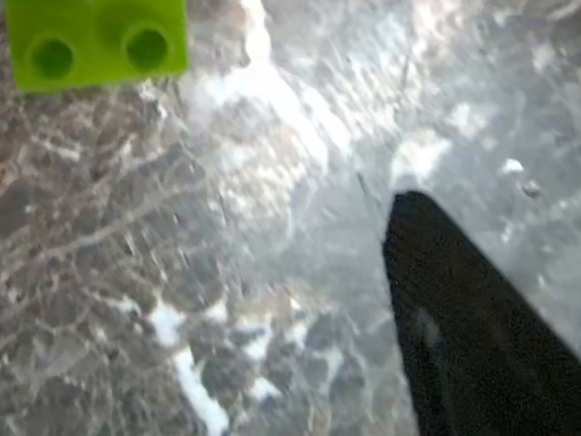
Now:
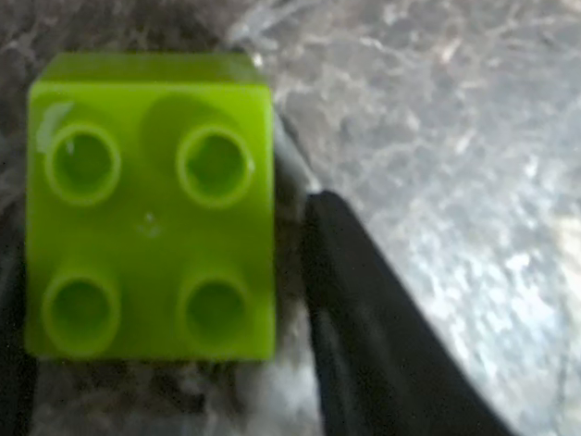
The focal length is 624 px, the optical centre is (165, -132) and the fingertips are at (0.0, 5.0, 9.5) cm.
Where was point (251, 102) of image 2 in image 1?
out of view
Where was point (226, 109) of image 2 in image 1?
out of view
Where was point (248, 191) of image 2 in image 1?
out of view
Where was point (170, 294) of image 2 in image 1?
[114, 42]
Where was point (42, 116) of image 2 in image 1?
out of view
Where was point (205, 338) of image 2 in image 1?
[141, 68]
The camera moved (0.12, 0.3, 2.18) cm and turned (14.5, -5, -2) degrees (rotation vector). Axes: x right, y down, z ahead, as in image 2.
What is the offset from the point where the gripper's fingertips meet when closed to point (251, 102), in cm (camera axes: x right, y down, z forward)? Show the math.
Same point in image 1: out of view, so can't triangulate
Estimated depth: about 7.8 cm
Right of the camera: about 1.1 cm
Down from the camera: about 2.7 cm
Offset = (right, down, depth) - fingertips = (1.1, 2.7, 7.8) - (0.0, 5.0, 9.5) = (1.1, -2.3, -1.7) cm
Is that point where the fingertips would close? no
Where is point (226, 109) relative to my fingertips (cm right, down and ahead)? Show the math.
Same point in image 1: out of view, so can't triangulate
Estimated depth: about 7.7 cm
Right of the camera: about 0.8 cm
Down from the camera: about 2.8 cm
Offset = (right, down, depth) - fingertips = (0.8, 2.8, 7.7) - (0.0, 5.0, 9.5) = (0.8, -2.2, -1.8) cm
Is that point where the fingertips would close? no
